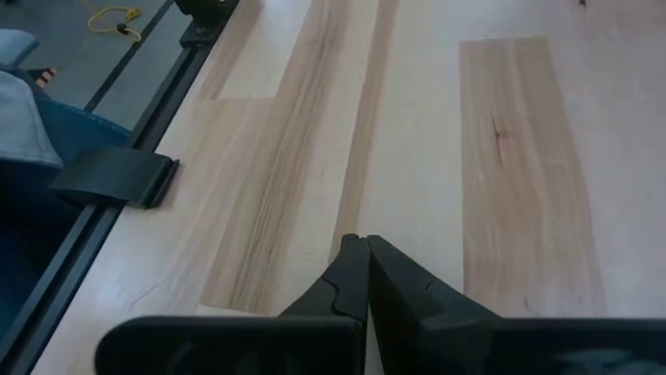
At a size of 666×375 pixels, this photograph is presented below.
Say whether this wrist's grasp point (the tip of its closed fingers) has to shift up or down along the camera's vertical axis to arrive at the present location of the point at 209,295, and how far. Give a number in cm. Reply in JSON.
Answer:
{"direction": "down", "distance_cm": 1.8}

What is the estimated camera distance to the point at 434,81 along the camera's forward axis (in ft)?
0.498

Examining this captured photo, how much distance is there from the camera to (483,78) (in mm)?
147

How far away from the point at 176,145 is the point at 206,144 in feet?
0.053

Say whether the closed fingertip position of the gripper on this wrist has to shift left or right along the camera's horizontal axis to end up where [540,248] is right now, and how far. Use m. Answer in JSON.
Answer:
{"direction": "right", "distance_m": 0.054}

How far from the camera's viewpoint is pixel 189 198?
142 mm

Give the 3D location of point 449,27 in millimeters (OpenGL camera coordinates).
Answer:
(59, 82, -171)

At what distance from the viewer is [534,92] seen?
13.8 cm

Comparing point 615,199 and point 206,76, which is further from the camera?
point 206,76

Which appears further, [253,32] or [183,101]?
[253,32]

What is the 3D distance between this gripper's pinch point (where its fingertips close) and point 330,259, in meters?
0.014

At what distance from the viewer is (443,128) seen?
0.447ft

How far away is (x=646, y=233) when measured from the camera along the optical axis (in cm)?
10.0

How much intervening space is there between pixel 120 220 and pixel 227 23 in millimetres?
141

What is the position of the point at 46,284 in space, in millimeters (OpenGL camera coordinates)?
(-114, -38, -132)

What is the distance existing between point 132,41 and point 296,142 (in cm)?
221.6

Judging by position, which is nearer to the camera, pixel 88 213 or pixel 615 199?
pixel 615 199

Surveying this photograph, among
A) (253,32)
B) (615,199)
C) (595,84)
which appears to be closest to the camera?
(615,199)

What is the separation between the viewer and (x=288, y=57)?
182mm

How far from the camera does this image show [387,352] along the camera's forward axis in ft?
0.259

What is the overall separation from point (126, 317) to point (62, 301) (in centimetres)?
3.2

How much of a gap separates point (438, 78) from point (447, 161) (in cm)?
4.7

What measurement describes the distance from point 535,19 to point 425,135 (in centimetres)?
9.0

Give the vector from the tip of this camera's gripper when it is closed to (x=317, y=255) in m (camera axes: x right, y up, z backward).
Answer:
(-0.016, -0.004, -0.007)

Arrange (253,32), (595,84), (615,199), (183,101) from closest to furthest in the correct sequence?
(615,199) < (595,84) < (183,101) < (253,32)

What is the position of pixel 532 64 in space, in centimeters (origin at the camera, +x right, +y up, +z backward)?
(8.7, 5.5, -14.7)

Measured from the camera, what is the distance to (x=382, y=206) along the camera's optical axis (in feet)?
0.401
